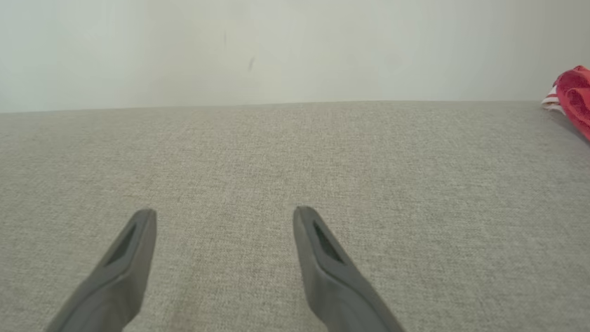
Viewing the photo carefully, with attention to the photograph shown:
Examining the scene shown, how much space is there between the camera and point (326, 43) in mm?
467

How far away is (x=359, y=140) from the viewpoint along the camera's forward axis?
0.253m

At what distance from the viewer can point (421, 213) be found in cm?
18.0

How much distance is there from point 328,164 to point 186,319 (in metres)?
0.130

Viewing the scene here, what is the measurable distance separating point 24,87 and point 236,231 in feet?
1.864

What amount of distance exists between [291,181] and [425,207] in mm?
71

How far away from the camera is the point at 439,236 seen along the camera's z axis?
165 mm

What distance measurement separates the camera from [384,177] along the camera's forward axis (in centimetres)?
20.7

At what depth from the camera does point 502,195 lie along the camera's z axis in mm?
194

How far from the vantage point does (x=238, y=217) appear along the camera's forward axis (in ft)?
0.570

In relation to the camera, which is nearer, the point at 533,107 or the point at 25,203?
the point at 25,203

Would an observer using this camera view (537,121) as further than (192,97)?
No

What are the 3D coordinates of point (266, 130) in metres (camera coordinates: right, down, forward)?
(-0.022, -0.028, 0.275)

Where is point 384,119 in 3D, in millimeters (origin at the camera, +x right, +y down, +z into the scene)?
(69, -36, 293)

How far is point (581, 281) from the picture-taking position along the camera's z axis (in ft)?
0.478

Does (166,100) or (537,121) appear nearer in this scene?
(537,121)

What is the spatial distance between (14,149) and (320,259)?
0.283 m

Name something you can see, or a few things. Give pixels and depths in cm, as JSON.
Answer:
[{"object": "white wall", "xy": [236, 15], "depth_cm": 45.5}]
